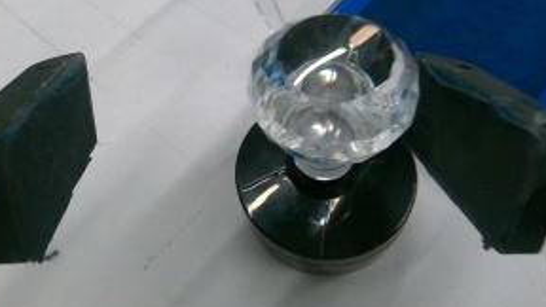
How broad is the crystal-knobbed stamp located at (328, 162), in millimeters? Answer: Somewhere near 47 millimeters.
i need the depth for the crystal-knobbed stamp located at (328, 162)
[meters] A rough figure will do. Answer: It's about 0.09 meters away.
